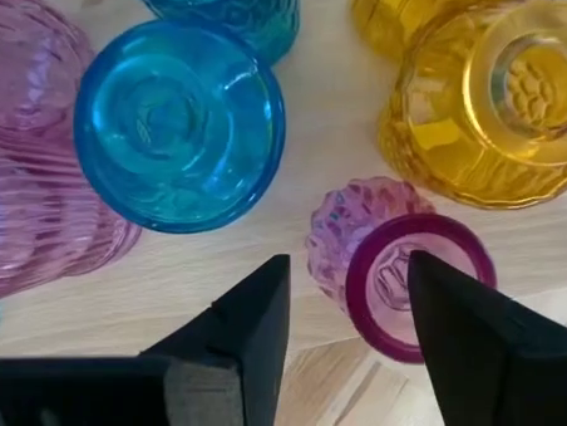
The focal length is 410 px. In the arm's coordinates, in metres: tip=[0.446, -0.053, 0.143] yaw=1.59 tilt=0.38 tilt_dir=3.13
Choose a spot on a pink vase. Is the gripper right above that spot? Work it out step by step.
Pink vase: pixel (11, 226)
Going straight down, the gripper lands at: (350, 268)
Gap right in the image ≈ -0.105 m
Gap up in the image ≈ 0.009 m
Image right, in the arm's axes = (cos(yaw), sin(yaw)) = (cos(1.59), sin(1.59)) = (-0.019, 1.000)
Image up, in the arm's axes = (-sin(yaw), cos(yaw)) = (-1.000, -0.019)
Move = gap right × image right + gap up × image up = -0.105 × (-0.019, 1.000) + 0.009 × (-1.000, -0.019) = (-0.007, -0.105) m
Target = tip + move = (0.446, -0.053) + (-0.007, -0.105) = (0.439, -0.158) m
Length of the move = √((-0.007)² + (-0.105)²) = 0.105 m
Lined up (within 0.02 m)? 0.105 ≥ 0.02, so no
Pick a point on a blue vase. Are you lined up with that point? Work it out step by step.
Blue vase: pixel (246, 0)
Going straight down, the gripper lands at: (350, 268)
Gap right in the image ≈ -0.031 m
Gap up in the image ≈ 0.084 m
Image right, in the arm's axes = (cos(yaw), sin(yaw)) = (cos(1.59), sin(1.59)) = (-0.019, 1.000)
Image up, in the arm's axes = (-sin(yaw), cos(yaw)) = (-1.000, -0.019)
Move = gap right × image right + gap up × image up = -0.031 × (-0.019, 1.000) + 0.084 × (-1.000, -0.019) = (-0.083, -0.033) m
Target = tip + move = (0.446, -0.053) + (-0.083, -0.033) = (0.363, -0.086) m
Length of the move = √((-0.083)² + (-0.033)²) = 0.089 m
Lined up (within 0.02 m)? 0.089 ≥ 0.02, so no
